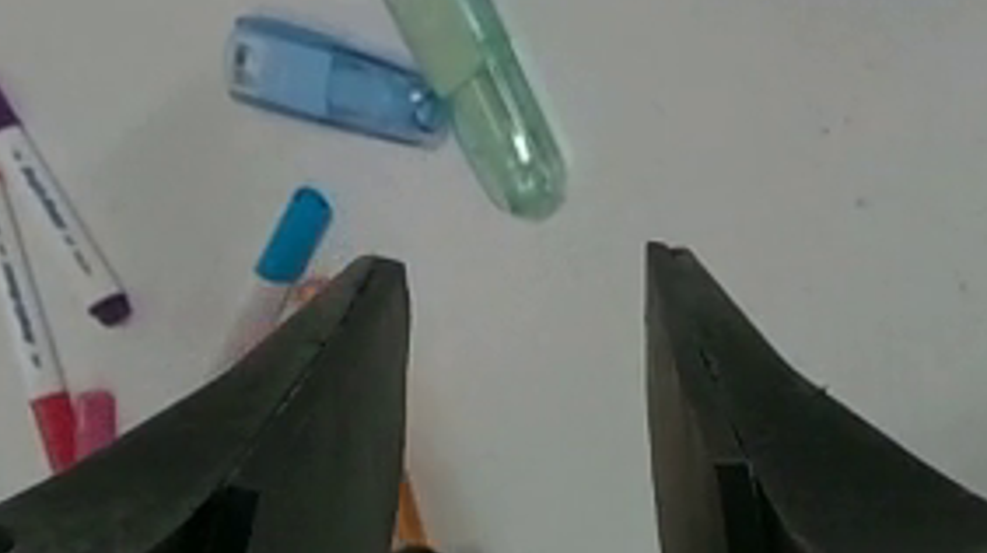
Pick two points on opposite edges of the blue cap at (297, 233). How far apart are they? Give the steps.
Physical span ≈ 3.2 cm
Edges: (272, 282), (320, 192)
Span in pixels = √((320 - 272)² + (282 - 192)²) = 102 px
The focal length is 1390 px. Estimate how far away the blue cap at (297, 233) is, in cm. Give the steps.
Distance = focal length × physical span / span in pixels = 1390 × 3.2 / 102 = 43.6 cm
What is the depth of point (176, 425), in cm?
9.7
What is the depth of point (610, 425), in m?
0.347
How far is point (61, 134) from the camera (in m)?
0.500
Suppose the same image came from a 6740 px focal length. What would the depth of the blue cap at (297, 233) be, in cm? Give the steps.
Distance = focal length × physical span / span in pixels = 6740 × 3.2 / 102 = 211.5 cm
